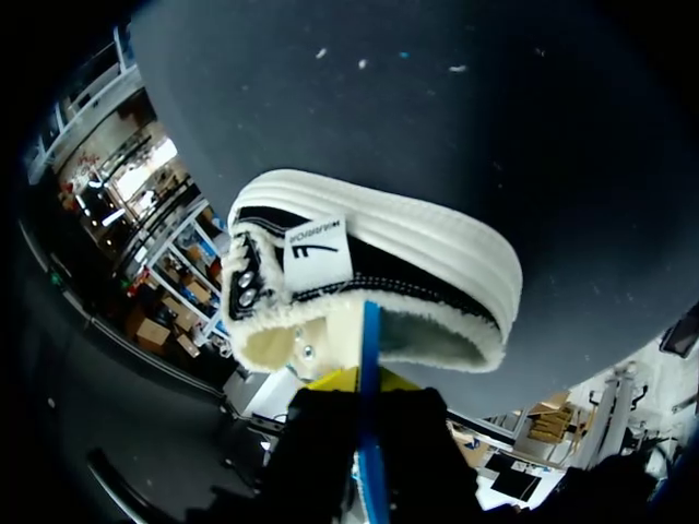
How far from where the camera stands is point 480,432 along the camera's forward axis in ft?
3.095

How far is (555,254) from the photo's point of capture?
7.7 centimetres

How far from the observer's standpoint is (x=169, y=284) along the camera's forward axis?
2170mm

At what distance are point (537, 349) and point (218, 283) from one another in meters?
3.238

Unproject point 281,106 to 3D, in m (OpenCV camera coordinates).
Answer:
(-0.050, -0.103, 0.101)

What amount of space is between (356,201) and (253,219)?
0.083m

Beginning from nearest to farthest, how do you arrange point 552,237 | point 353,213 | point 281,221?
point 552,237, point 353,213, point 281,221

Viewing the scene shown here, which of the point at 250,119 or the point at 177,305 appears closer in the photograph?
the point at 250,119

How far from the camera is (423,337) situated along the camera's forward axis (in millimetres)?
124

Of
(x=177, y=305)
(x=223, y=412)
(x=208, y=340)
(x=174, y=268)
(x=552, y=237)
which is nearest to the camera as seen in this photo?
(x=552, y=237)

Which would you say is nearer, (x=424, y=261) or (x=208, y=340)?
(x=424, y=261)

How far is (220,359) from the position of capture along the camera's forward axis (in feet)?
11.961

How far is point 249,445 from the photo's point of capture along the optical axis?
2935 millimetres

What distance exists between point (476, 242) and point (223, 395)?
5316mm

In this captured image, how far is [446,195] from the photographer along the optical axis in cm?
9.6

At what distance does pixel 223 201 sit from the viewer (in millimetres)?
322

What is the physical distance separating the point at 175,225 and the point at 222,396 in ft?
12.178

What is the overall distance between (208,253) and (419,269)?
2.921m

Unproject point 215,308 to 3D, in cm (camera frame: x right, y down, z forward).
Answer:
(-215.2, 42.1, 280.4)

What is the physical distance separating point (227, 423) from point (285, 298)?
495.4cm

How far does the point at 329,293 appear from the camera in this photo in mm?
96

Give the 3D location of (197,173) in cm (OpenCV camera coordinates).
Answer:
(-30.6, -19.5, 30.3)

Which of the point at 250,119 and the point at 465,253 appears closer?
the point at 465,253
